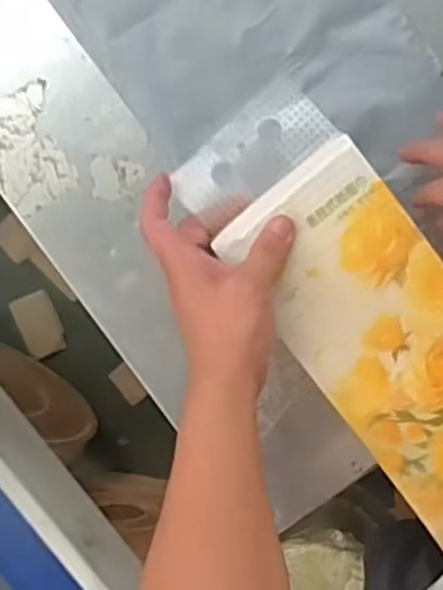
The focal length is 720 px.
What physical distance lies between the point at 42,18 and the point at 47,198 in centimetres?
14.8

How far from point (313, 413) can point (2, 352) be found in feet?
3.500

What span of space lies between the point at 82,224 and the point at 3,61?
0.497 ft

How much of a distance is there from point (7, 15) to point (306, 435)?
0.439m

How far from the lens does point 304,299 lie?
0.534m

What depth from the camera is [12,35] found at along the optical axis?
26.56 inches

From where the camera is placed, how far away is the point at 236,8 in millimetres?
634

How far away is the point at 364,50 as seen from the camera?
612 millimetres

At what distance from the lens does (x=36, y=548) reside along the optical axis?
2.824 feet

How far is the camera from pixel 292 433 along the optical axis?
2.071 ft

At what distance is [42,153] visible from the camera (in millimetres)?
672

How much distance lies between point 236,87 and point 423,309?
10.01 inches

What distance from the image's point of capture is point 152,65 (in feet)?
2.124

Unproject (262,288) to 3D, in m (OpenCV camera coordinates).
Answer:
(0.030, -0.003, 0.504)

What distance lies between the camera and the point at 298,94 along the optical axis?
59.1 cm

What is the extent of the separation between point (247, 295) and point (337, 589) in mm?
865

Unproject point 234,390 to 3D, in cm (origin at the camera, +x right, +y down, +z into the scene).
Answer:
(1.0, 6.6, 48.9)

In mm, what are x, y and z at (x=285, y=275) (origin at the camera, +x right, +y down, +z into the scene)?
(49, -12, 535)
